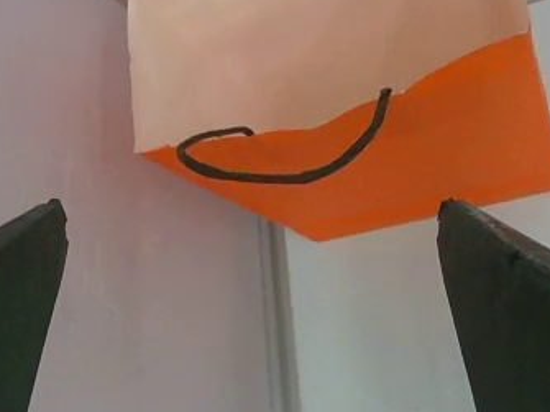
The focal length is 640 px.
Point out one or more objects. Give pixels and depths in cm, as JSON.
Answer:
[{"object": "orange paper bag", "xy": [416, 128], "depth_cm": 33.1}]

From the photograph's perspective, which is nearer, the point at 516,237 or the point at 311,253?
the point at 516,237

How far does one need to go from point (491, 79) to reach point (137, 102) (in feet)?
0.613

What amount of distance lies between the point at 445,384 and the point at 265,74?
0.885 feet

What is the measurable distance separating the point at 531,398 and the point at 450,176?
13.08 inches

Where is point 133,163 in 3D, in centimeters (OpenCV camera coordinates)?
(-10.4, -3.2, 47.0)

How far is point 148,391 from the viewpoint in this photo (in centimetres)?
44.1

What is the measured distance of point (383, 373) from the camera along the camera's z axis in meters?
0.521

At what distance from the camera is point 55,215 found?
0.143m

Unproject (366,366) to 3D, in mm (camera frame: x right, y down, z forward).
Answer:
(73, 127, 528)

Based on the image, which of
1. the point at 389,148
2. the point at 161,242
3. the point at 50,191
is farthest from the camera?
the point at 161,242

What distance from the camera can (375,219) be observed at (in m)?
0.510

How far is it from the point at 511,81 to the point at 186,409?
31.9cm

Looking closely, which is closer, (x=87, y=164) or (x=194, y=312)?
(x=87, y=164)

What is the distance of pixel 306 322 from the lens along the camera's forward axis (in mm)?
559

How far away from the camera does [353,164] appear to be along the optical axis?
373 mm

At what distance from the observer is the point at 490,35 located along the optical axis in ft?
0.914

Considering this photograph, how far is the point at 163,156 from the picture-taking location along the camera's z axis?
348 mm
